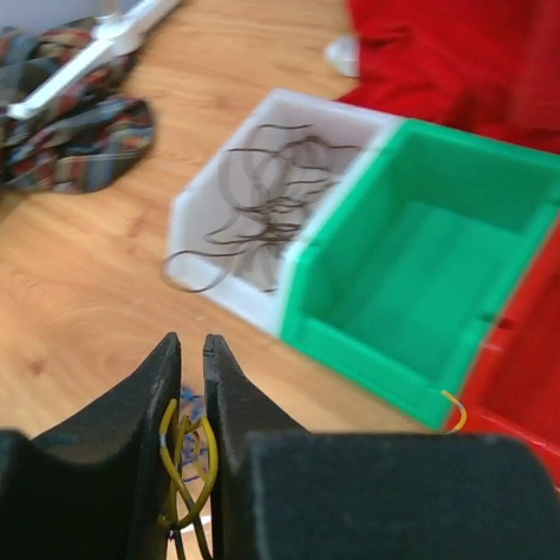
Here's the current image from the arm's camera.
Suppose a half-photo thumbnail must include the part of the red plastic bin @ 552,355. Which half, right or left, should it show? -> Right.
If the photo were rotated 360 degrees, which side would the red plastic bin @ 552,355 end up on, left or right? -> Right.
